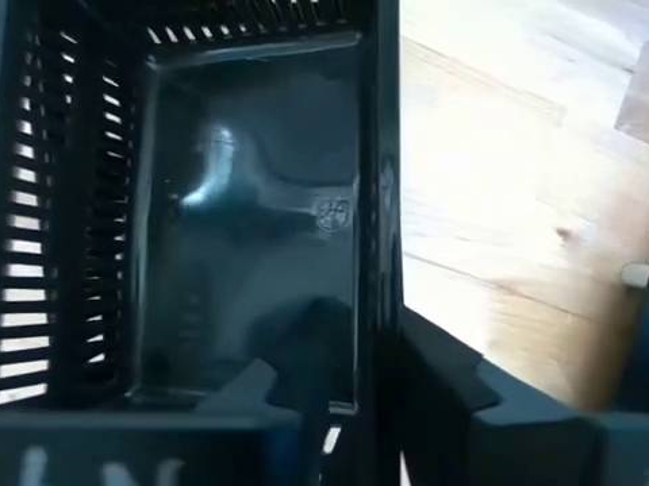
Query: Depth reading at the spot at pixel (476, 289)?
(1) 16.0 inches
(2) 7.8 inches
(3) 3.8 inches
Result: (2)
Query: Distance between the spot at pixel (141, 185) and the spot at pixel (233, 239) please
(1) 2.9 inches
(2) 7.7 inches
(3) 4.7 inches
(4) 1.8 inches
Result: (4)
Query: What's the depth of the spot at pixel (141, 185) in this frame?
(1) 2.6 inches
(2) 12.2 inches
(3) 4.3 inches
(4) 7.3 inches
Result: (4)
Query: what depth is the spot at pixel (498, 330) at
(1) 7.9 inches
(2) 13.1 inches
Result: (1)
Query: Judge whether the spot at pixel (233, 239) lies more than 10 inches away from the camera.
(1) No
(2) Yes
Result: (1)
